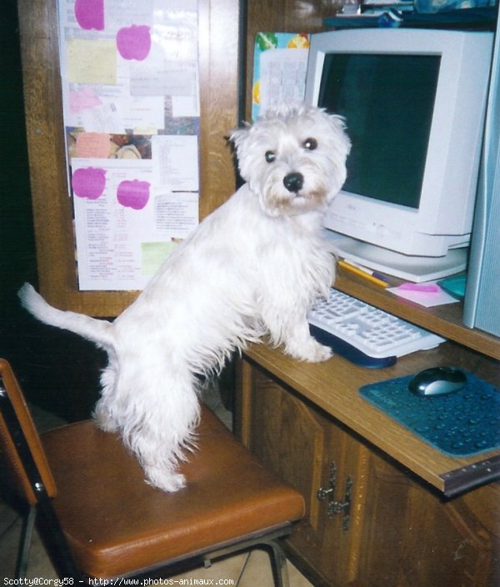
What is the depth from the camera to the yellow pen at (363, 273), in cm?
147.4
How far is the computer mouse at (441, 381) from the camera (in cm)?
116.6
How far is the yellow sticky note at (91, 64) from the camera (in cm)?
156.2
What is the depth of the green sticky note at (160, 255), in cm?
182.5
